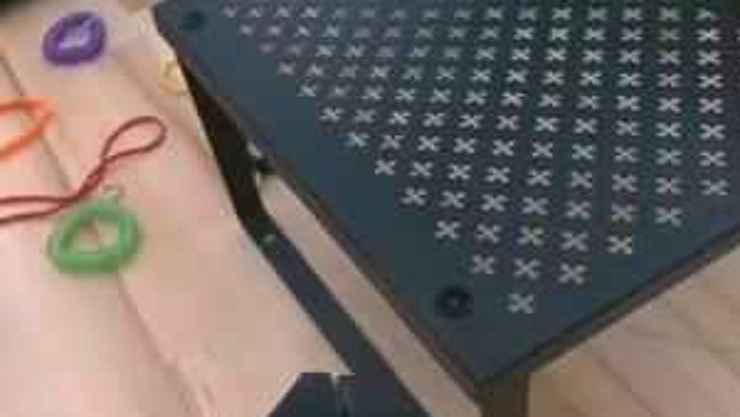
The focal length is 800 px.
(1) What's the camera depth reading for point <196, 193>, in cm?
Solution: about 44.6 cm
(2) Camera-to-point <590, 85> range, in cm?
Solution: about 26.2 cm
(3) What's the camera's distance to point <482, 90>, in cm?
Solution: about 26.7 cm
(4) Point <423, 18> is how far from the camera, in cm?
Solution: about 29.7 cm
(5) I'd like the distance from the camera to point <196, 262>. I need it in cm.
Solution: about 41.1 cm
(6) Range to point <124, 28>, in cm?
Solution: about 56.9 cm
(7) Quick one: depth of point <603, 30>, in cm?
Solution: about 28.0 cm
